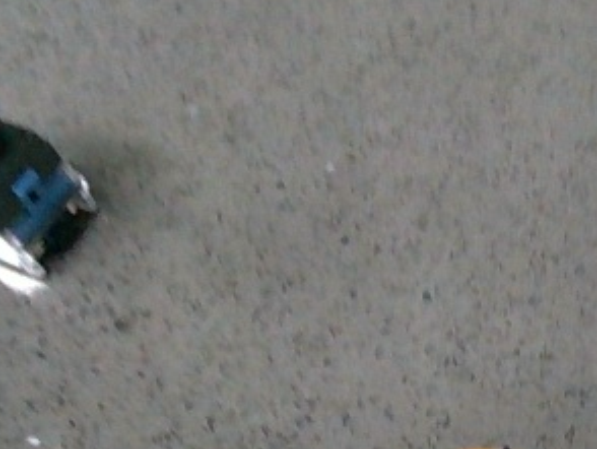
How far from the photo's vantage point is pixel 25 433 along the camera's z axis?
0.235 metres

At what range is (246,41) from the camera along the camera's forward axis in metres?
0.309

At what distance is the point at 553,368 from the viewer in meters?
0.215

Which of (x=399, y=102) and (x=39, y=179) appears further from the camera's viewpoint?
(x=399, y=102)

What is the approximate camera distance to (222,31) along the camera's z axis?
31.4 centimetres

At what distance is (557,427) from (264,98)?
0.501ft

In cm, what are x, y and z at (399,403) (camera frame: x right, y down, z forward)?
(2.8, 4.9, 21.9)

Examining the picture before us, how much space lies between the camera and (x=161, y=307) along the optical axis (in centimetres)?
25.1

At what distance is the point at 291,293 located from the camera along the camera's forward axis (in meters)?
0.245

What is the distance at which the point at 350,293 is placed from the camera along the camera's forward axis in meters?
0.242

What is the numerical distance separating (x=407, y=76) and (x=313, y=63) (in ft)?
0.113

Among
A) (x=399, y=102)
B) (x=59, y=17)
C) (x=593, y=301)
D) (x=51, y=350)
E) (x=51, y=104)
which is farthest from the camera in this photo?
(x=59, y=17)

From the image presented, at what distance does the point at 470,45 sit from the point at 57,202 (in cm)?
14.8

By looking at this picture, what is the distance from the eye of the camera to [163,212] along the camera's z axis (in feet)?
0.890

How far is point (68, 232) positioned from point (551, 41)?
0.575ft

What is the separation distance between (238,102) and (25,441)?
13.1 cm

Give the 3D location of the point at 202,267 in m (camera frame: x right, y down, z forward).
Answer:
(-0.029, 0.014, 0.257)

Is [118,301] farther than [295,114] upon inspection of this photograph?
No

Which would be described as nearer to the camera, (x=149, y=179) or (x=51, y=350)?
(x=51, y=350)

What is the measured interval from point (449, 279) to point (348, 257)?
3.2 centimetres

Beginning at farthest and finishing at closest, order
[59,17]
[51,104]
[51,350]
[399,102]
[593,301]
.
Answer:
[59,17] → [51,104] → [399,102] → [51,350] → [593,301]

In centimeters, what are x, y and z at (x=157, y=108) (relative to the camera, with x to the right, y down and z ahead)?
(-4.8, -4.0, 29.8)

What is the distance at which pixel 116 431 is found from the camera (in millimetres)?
230
